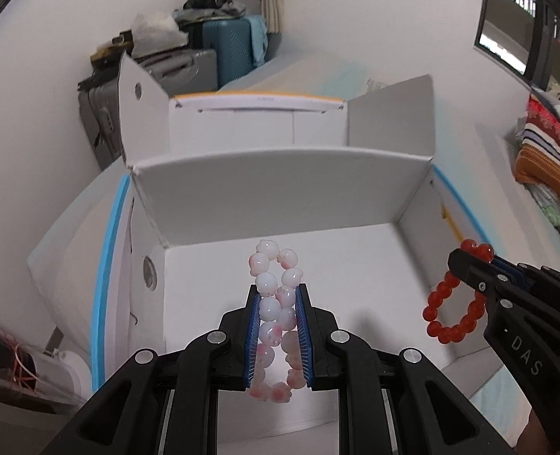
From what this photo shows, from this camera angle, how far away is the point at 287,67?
0.791 m

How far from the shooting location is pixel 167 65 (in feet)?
1.660

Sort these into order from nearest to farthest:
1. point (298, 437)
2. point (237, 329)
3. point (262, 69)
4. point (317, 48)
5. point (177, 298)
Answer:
point (237, 329), point (298, 437), point (177, 298), point (262, 69), point (317, 48)

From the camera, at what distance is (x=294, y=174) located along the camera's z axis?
222 millimetres

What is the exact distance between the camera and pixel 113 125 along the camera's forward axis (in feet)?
1.522

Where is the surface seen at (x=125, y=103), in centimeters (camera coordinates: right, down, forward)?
(-14.1, -11.6, 16.3)

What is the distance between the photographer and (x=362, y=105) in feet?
1.246

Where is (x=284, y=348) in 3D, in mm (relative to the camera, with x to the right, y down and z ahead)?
(2, 56, 100)

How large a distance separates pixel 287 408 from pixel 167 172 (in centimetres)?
23.6

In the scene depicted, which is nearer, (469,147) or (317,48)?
(469,147)

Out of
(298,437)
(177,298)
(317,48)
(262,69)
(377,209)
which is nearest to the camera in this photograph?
(298,437)

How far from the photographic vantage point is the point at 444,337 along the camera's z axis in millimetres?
130

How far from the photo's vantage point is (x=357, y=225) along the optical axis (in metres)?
0.310

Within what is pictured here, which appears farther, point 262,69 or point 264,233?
point 262,69

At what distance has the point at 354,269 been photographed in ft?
0.887

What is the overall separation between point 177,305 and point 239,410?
0.403ft

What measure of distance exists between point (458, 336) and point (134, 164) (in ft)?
0.944

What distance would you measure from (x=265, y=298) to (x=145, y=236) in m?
0.154

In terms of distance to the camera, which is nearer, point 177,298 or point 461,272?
point 461,272

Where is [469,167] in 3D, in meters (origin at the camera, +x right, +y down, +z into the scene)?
(0.580, -0.190, 0.538)

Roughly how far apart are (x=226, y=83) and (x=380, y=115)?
690mm

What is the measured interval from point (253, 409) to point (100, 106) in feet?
2.322

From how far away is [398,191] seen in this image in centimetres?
27.2
